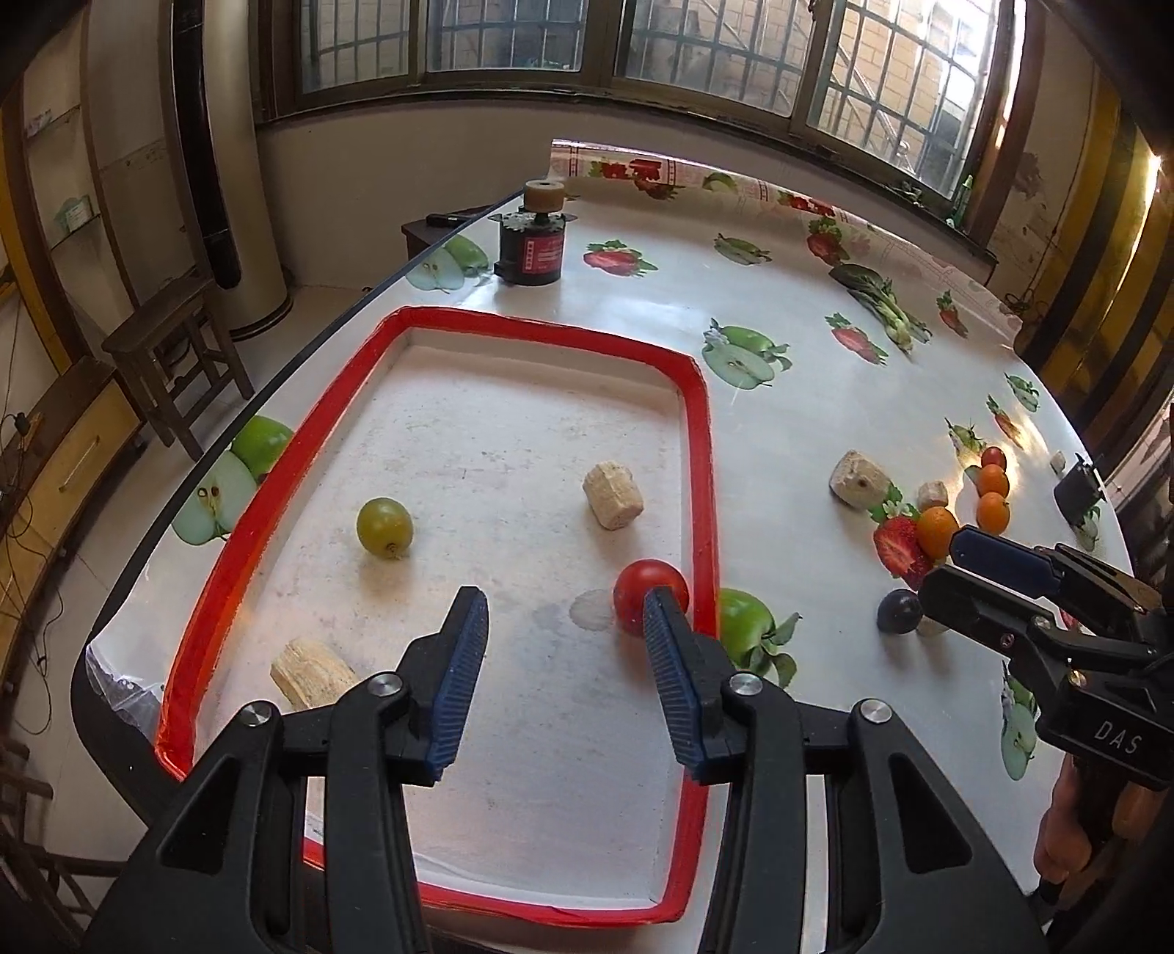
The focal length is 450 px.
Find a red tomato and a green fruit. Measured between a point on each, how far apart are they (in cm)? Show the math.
Red tomato: pixel (637, 577), depth ≈ 18.0 cm
Green fruit: pixel (385, 521), depth ≈ 18.4 cm
Offset in the image plane ≈ 10.9 cm
Depth offset = 18.4 - 18.0 = 0.4 cm
Distance = √(offset in the image plane² + depth offset²) = √(10.9² + 0.4²) = 10.9 cm
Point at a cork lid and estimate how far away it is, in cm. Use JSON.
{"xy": [544, 194], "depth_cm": 31.3}
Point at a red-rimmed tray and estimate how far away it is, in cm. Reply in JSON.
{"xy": [486, 346], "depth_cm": 29.3}
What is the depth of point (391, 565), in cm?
19.5
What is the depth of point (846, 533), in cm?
23.9
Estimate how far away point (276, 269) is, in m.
1.508
